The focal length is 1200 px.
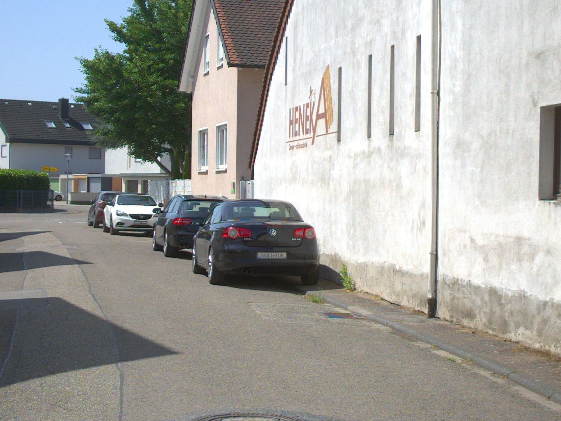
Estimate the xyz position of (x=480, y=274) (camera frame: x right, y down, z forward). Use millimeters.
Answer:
(2225, 702, 13378)

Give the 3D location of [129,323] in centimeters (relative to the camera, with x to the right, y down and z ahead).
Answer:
(-170, 127, 1349)

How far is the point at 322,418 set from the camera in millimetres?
7985

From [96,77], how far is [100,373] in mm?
41618

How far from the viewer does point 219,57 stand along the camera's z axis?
38.2 m

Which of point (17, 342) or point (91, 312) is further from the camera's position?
point (91, 312)

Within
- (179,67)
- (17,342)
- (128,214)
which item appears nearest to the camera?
(17,342)

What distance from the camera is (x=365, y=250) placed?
61.1 ft

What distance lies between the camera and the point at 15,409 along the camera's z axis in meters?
8.27

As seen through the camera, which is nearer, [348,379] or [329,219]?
[348,379]

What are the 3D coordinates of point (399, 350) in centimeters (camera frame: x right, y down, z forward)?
(117, 137, 1181)

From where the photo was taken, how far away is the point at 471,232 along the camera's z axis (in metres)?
13.7

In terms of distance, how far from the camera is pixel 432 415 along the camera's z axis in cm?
828

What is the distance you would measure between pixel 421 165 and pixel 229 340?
475 centimetres

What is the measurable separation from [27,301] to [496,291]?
21.6 feet

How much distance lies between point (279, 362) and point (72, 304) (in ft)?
19.0

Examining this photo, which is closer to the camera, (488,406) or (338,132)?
(488,406)

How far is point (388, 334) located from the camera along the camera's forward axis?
13471 mm

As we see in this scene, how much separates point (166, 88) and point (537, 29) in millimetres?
38595

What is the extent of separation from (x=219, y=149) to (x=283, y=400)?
29852mm

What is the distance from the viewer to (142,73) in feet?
162

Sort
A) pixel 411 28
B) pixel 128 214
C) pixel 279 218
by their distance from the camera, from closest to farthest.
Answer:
pixel 411 28 < pixel 279 218 < pixel 128 214

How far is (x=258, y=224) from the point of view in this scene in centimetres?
1897
